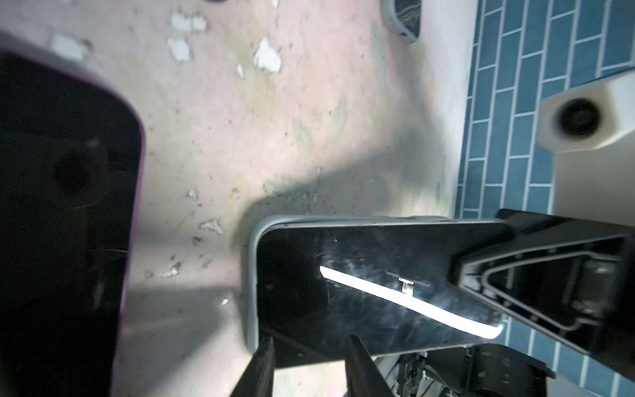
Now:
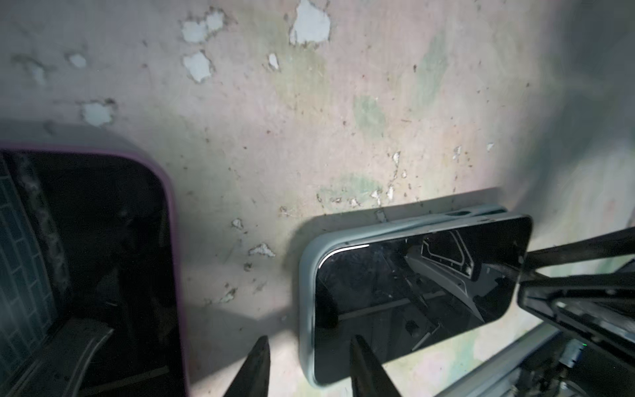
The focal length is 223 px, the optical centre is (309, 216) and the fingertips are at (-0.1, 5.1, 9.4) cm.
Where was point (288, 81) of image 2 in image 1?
[249, 89]
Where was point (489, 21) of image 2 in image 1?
[368, 100]
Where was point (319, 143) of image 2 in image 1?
[268, 143]
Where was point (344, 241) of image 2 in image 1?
[291, 220]
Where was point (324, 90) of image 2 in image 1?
[274, 106]
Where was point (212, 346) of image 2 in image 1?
[144, 331]
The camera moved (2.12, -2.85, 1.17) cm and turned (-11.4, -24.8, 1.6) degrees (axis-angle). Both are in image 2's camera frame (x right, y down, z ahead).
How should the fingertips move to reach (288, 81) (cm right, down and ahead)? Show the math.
Same point in image 1: (249, 89)
Lens distortion: small
With the camera's turn undone = (249, 89) rotated by (11.4, 24.8, -1.6) degrees = (341, 27)
Parallax in y = 27 - 81 = -54 px
Pixels from centre = 27 - 216 = -189 px
Depth = (focal length * move down - pixels from centre * move ahead) / parallax = (223 * (-2.85) - (-189) * 1.17) / (-54) = (-635.55 - (-221.13)) / (-54) = -414.42 / (-54) = 7.7 cm
Right of the camera ~ -0.7 cm
Down from the camera ~ -4.4 cm
Offset = (right, down, depth) - fingertips = (-0.7, -4.4, 7.7) - (-0.1, 5.1, 9.4) = (-0.6, -9.5, -1.7) cm
Is that point where the fingertips would close? no
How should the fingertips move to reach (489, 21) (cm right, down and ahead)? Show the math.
Same point in image 1: (368, 100)
Lens distortion: small
With the camera's turn undone = (368, 100) rotated by (11.4, 24.8, -1.6) degrees = (511, -14)
Parallax in y = -14 - 21 = -35 px
Pixels from centre = -14 - 216 = -230 px
Depth = (focal length * move down - pixels from centre * move ahead) / parallax = (223 * (-2.85) - (-230) * 1.17) / (-35) = (-635.55 - (-269.1)) / (-35) = -366.45 / (-35) = 10.5 cm
Right of the camera ~ 8.5 cm
Down from the camera ~ -8.6 cm
Offset = (right, down, depth) - fingertips = (8.5, -8.6, 10.5) - (-0.1, 5.1, 9.4) = (8.6, -13.7, 1.1) cm
Is that point where the fingertips would close? no
